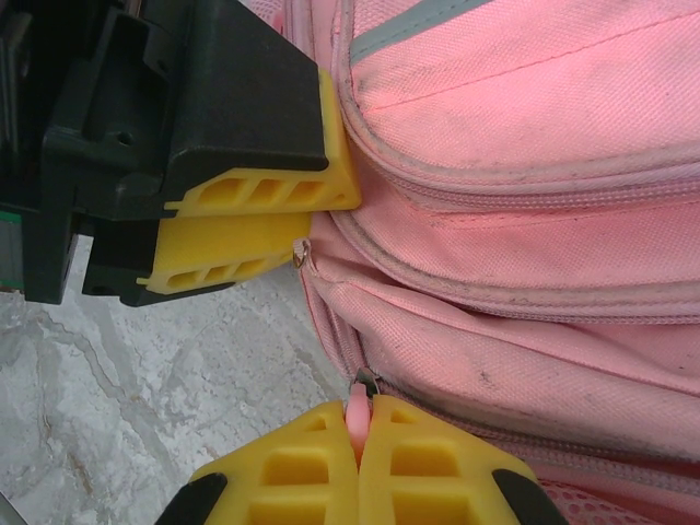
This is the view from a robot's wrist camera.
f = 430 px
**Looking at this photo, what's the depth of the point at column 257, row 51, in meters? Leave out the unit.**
0.108

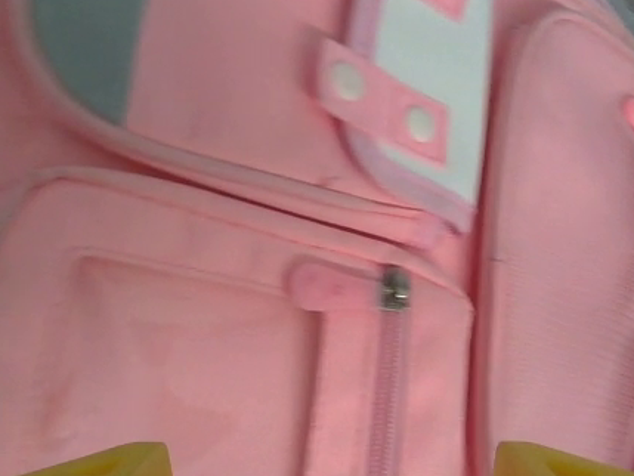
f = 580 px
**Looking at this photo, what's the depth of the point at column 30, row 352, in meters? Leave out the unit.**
0.137

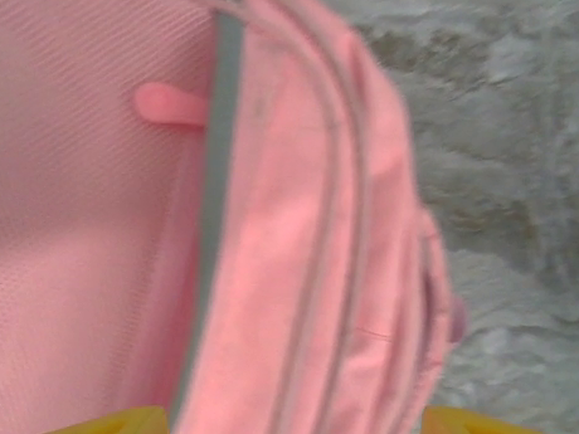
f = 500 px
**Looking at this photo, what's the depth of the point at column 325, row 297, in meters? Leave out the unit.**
0.186

